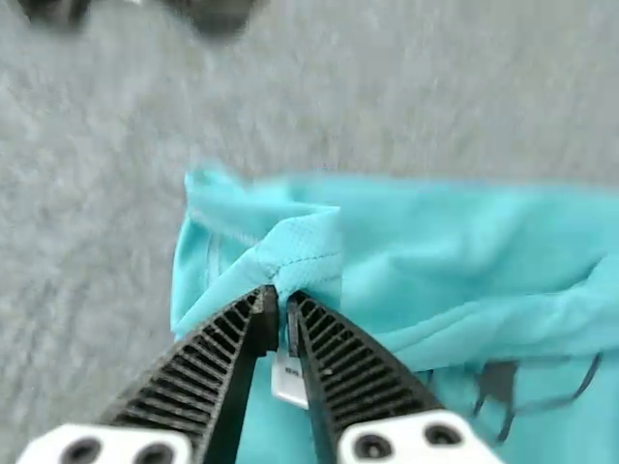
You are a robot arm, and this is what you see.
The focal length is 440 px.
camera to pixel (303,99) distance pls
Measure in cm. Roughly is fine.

24 centimeters

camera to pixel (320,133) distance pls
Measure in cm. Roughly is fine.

23 centimeters

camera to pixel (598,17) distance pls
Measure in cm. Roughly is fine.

31 centimeters

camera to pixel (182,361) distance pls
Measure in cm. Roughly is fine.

10 centimeters

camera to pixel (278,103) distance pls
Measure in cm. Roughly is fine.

24 centimeters

